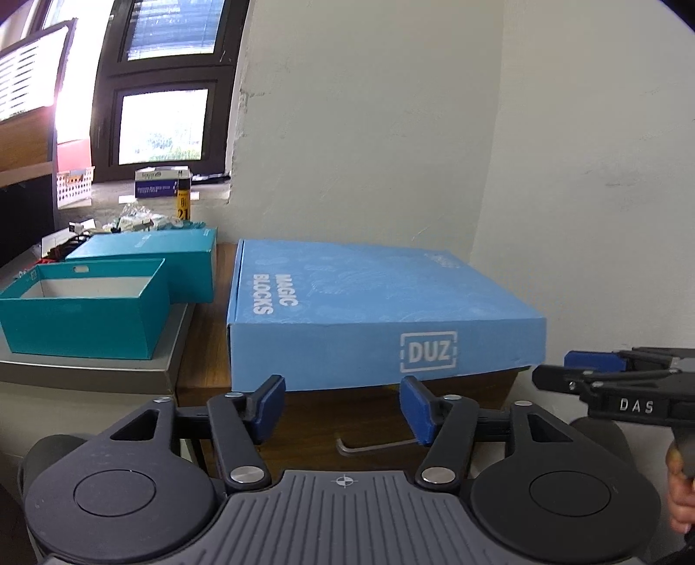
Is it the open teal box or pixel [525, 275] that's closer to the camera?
open teal box
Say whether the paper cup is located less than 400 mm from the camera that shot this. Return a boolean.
not visible
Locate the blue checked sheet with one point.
not in view
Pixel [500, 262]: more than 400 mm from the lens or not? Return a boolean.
true
